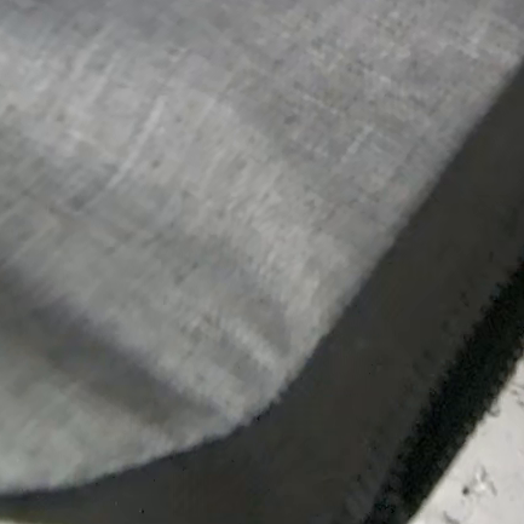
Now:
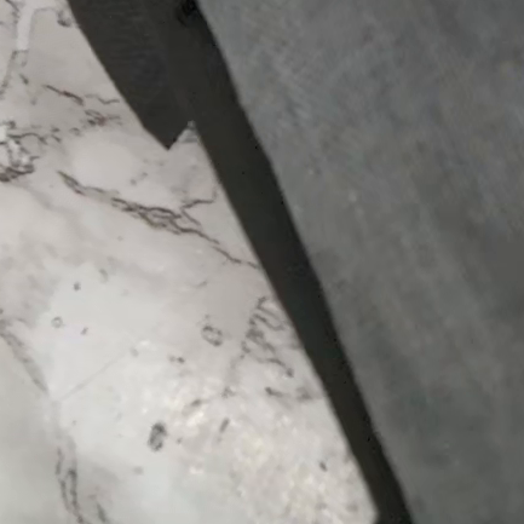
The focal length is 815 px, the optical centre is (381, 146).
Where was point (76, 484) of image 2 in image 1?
out of view
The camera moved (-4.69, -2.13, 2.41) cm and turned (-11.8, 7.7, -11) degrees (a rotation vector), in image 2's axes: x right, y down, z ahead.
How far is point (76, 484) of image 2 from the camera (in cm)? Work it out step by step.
Match in image 1: out of view, so can't triangulate
Estimated depth ≈ 16.0 cm
